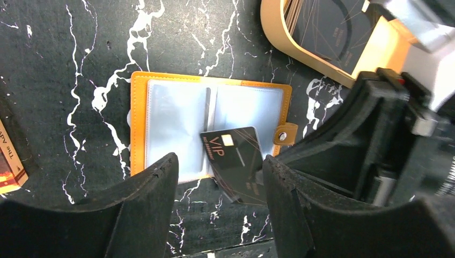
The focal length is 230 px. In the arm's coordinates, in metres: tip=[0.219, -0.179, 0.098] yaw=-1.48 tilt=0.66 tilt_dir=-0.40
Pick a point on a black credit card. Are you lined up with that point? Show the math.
Black credit card: at (231, 145)
Where the gripper would land if lowered vertically: (191, 126)
Error right in the image ≈ 0.029 m
Error up in the image ≈ -0.012 m
Image right, in the arm's axes = (cos(yaw), sin(yaw)) = (cos(-1.48), sin(-1.48)) = (0.091, -0.996)
Image up, in the arm's axes = (-sin(yaw), cos(yaw)) = (0.996, 0.091)
Move = error right · image right + error up · image up = 0.029 · (0.091, -0.996) + (-0.012) · (0.996, 0.091) = (-0.009, -0.030) m
New position = tip + move = (0.219, -0.179) + (-0.009, -0.030) = (0.210, -0.209) m
Length of the move = √((-0.009)² + (-0.030)²) = 0.031 m
Lined up (within 0.02 m)? 0.031 ≥ 0.02, so no
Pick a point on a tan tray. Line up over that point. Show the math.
Tan tray: at (387, 45)
Where the gripper would land if lowered vertically: (191, 126)
Error right in the image ≈ 0.234 m
Error up in the image ≈ 0.077 m
Image right, in the arm's axes = (cos(yaw), sin(yaw)) = (cos(-1.48), sin(-1.48)) = (0.091, -0.996)
Image up, in the arm's axes = (-sin(yaw), cos(yaw)) = (0.996, 0.091)
Move = error right · image right + error up · image up = 0.234 · (0.091, -0.996) + 0.077 · (0.996, 0.091) = (0.098, -0.226) m
New position = tip + move = (0.219, -0.179) + (0.098, -0.226) = (0.317, -0.405) m
Length of the move = √(0.098² + (-0.226)²) = 0.246 m
Lined up before moving (within 0.02 m)? 0.246 ≥ 0.02, so no
